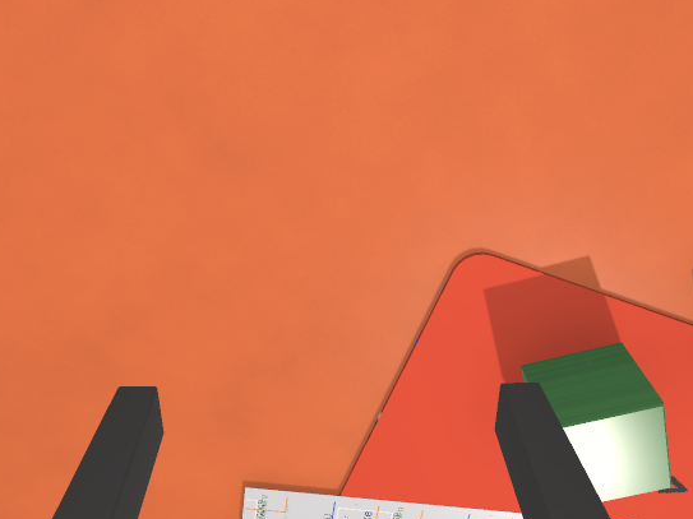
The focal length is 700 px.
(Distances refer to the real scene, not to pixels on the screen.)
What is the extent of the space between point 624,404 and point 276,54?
16.9cm

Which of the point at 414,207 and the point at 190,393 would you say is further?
the point at 190,393

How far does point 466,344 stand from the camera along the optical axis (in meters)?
0.276

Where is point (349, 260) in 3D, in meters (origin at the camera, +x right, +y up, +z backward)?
(0.001, 0.000, -0.261)

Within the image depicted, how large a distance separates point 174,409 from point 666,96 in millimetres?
221

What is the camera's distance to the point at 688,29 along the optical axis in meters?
0.228

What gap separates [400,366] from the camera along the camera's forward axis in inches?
11.13

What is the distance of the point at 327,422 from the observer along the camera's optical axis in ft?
0.965

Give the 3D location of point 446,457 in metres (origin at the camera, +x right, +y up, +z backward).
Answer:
(0.043, -0.085, -0.301)

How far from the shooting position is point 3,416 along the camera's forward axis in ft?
0.948

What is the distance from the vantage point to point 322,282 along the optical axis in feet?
0.870

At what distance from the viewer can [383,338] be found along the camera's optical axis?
27.7cm

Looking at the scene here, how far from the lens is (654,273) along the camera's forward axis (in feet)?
0.876

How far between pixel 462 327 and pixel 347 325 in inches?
1.76

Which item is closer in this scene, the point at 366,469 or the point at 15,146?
the point at 15,146

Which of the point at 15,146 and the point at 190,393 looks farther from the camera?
the point at 190,393

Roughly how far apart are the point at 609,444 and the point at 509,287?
65 millimetres

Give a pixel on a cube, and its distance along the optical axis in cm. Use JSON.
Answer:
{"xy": [608, 418], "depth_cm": 24.4}
